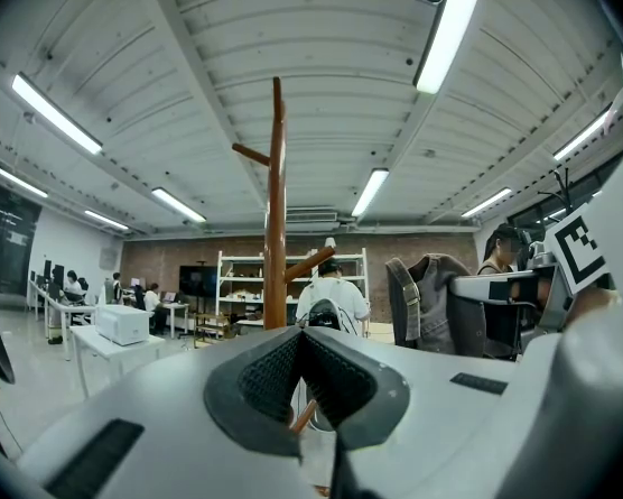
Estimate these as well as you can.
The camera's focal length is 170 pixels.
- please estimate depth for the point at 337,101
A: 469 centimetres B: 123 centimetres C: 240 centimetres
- B
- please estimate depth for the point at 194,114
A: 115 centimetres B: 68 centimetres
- A
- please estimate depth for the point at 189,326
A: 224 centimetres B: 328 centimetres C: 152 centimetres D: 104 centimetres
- B
